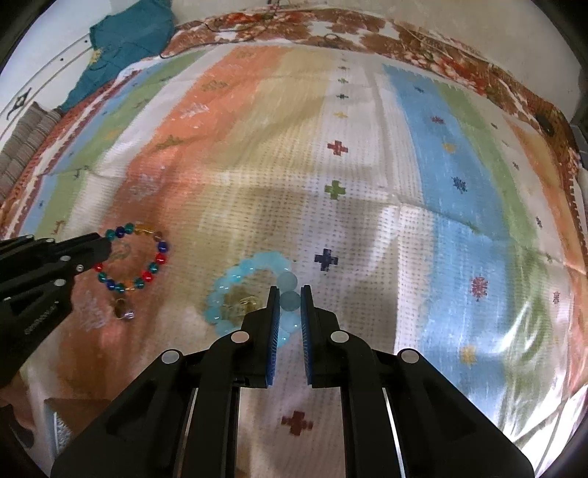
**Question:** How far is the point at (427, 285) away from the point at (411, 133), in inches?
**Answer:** 7.2 inches

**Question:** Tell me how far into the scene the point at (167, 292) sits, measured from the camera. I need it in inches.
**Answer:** 5.8 inches

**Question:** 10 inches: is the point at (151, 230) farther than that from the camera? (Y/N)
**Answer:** N

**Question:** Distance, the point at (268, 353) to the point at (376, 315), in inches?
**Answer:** 3.7 inches

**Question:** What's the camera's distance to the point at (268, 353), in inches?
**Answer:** 2.7 inches

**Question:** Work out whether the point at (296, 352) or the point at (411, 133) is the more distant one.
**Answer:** The point at (411, 133)

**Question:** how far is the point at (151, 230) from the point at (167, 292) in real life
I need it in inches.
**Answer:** 2.4 inches

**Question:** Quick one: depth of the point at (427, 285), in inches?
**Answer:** 5.7 inches

